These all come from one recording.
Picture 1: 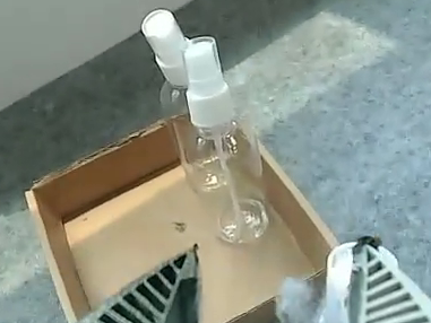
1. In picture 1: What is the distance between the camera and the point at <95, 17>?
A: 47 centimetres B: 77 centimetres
A
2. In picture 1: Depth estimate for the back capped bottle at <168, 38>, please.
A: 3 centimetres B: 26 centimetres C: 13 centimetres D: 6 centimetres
B
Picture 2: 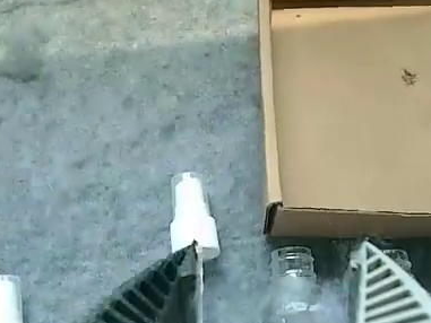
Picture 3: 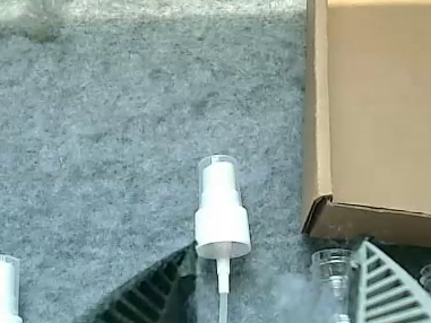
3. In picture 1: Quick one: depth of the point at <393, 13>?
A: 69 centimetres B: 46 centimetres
B
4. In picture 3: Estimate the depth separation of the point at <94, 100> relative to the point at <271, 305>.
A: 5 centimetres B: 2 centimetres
A
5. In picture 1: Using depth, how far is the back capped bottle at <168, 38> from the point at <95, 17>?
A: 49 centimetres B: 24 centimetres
B
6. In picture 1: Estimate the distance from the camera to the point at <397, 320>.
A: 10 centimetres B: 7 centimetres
A
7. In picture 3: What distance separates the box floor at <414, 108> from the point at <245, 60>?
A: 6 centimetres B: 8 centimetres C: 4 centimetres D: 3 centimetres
B
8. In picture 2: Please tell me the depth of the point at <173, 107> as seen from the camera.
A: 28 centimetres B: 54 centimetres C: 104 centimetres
A
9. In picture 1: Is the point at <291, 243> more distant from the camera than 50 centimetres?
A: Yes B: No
B
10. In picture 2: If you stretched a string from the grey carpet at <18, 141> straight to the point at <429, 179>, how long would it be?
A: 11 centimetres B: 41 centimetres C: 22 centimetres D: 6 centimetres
C
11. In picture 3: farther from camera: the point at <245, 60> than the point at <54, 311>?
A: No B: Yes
B
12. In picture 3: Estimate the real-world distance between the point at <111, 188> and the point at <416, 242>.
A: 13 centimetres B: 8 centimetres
A
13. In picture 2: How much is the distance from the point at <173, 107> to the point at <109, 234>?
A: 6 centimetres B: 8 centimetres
B
